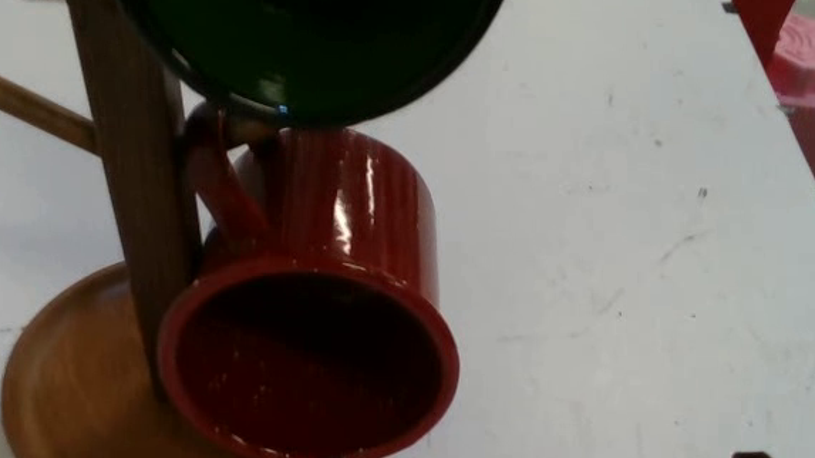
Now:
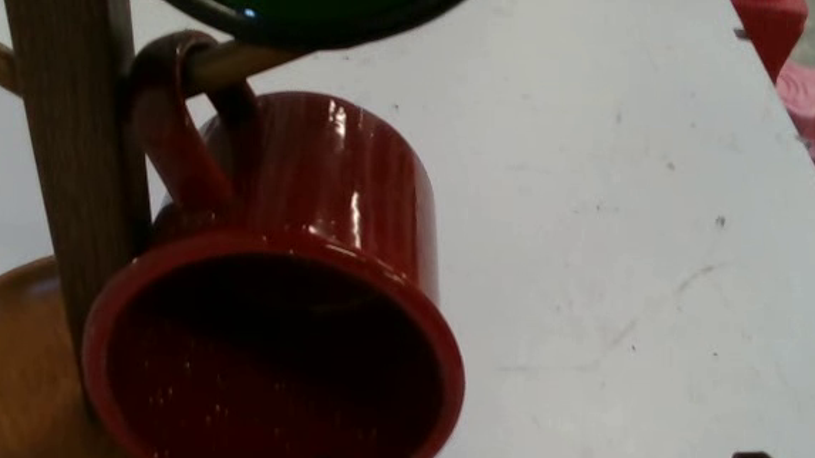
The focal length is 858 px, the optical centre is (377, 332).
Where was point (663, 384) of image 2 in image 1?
[646, 346]
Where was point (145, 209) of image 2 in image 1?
[197, 232]
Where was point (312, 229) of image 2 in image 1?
[331, 250]
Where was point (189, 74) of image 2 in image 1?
[229, 131]
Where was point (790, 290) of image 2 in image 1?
[764, 255]
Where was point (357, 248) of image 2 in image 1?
[367, 263]
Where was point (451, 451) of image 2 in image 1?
[461, 413]
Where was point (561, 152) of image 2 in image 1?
[556, 136]
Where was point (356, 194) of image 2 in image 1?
[365, 217]
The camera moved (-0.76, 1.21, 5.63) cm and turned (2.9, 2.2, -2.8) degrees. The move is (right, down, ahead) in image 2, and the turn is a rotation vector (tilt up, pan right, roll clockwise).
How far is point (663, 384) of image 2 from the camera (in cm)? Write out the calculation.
In image 1: (646, 346)
Lens distortion: small
Without the rotation = (646, 346) rotated by (-2.9, -2.2, 2.8) degrees = (609, 401)
Disparity in x = 609 - 663 = -54 px
Pixels from centre = 609 - 377 = 232 px
Depth = (focal length × move right - pixels from centre × move ahead) / disparity = (858 × (-0.76) - 232 × 5.63) / (-54) = (-652.08 - 1306.16) / (-54) = -1958.24 / (-54) = 36.3 cm
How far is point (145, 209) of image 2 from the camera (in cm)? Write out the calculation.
In image 1: (197, 232)
Lens distortion: small
Without the rotation = (197, 232) rotated by (-2.9, -2.2, 2.8) degrees = (167, 266)
Disparity in y = 266 - 209 = 57 px
Pixels from centre = 266 - 332 = -66 px
Depth = (focal length × move down - pixels from centre × move ahead) / disparity = (858 × 1.21 - (-66) × 5.63) / 57 = (1038.18 - (-371.58)) / 57 = 1409.76 / 57 = 24.7 cm
